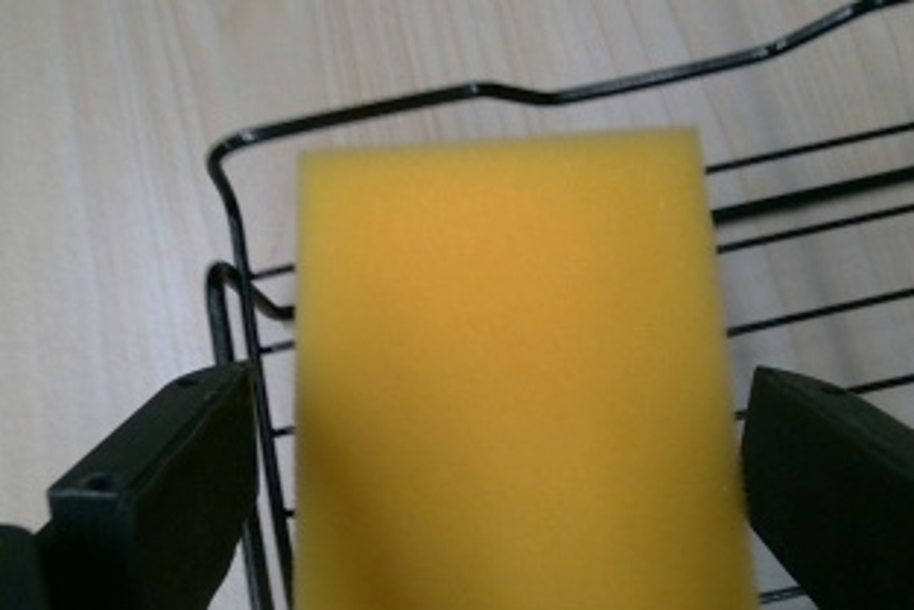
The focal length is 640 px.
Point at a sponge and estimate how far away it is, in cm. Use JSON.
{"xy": [518, 424], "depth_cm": 10.1}
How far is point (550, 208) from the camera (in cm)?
10.4
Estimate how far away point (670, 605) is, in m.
0.097
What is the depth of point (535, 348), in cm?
10.0
